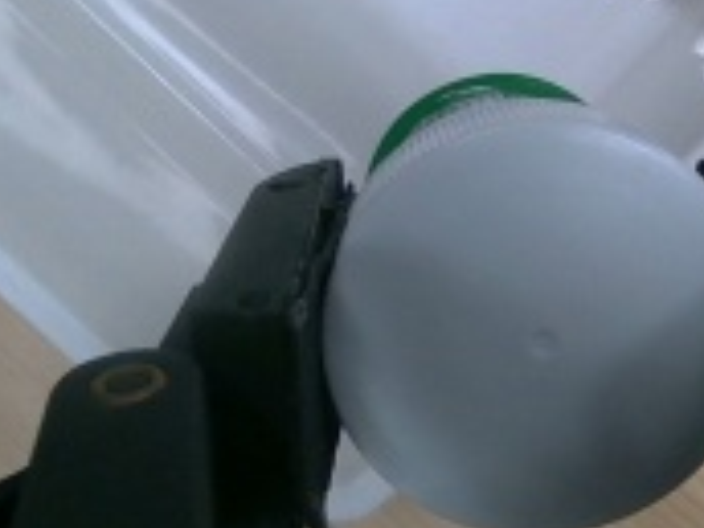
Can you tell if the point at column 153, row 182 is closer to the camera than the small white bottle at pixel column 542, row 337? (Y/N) N
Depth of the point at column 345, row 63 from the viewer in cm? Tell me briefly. 27.8 cm or so.
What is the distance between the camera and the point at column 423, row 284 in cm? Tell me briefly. I'd estimate 8.4 cm.
